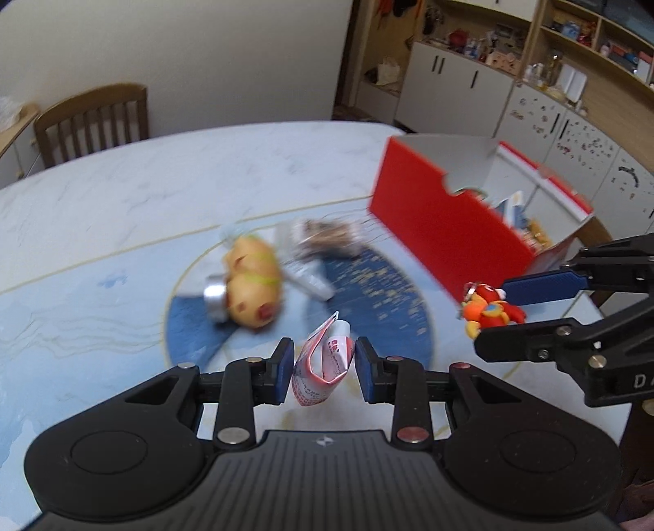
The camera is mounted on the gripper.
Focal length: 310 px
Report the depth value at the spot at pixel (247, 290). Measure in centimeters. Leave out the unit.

23.0

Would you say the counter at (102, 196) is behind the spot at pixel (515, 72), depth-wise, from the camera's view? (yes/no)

no

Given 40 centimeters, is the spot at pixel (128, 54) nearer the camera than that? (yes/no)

no

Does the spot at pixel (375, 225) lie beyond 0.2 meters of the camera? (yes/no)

yes

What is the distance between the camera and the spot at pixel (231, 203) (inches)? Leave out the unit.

14.5

